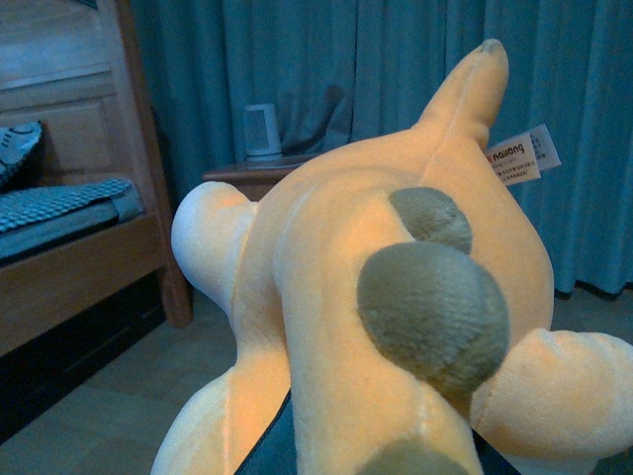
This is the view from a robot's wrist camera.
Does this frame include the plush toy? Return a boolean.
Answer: True
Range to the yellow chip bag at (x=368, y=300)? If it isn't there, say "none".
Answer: none
